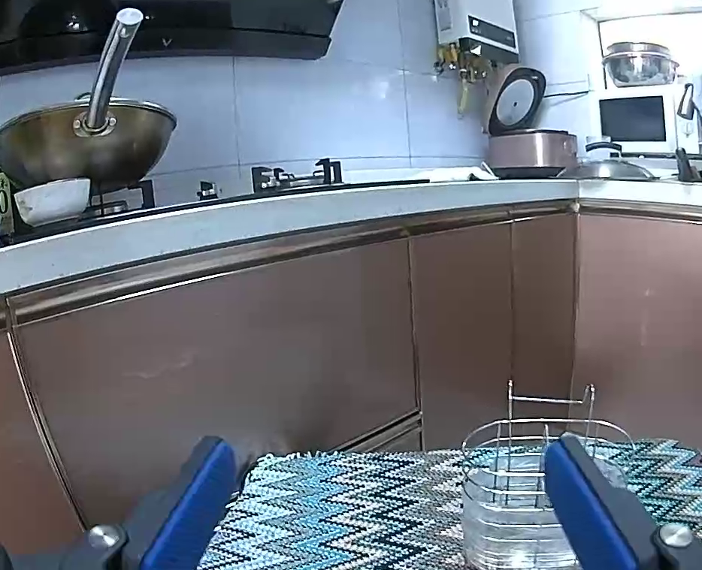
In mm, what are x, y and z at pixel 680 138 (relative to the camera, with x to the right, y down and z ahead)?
(1045, -498, 1159)

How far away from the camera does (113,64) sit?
433mm

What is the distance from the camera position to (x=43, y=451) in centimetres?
40.8

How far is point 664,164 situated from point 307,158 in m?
1.151

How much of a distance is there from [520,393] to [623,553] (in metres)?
1.000

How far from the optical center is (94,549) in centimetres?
7.1

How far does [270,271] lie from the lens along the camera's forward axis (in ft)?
1.876

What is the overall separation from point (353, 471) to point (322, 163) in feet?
1.877

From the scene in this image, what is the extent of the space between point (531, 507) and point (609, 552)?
29.8 centimetres

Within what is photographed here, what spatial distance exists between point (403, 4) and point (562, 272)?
103.5 centimetres

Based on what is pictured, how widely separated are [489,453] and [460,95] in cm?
137.4

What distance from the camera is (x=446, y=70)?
1.494 meters

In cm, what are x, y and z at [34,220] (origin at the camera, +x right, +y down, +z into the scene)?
(-40.4, -8.8, 48.5)

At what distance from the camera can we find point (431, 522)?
43.5cm

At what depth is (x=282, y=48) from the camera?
107.3 centimetres

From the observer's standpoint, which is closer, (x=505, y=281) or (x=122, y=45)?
(x=122, y=45)

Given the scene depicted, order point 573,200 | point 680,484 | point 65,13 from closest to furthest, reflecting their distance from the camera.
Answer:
1. point 680,484
2. point 65,13
3. point 573,200

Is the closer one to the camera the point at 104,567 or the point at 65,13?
the point at 104,567

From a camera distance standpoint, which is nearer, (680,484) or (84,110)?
(680,484)

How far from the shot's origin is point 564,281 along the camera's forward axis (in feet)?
3.461

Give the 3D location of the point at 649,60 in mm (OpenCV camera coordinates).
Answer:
(998, -802, 1210)

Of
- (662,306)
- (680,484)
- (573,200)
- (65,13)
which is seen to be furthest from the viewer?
(573,200)

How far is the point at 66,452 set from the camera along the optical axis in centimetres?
42.8
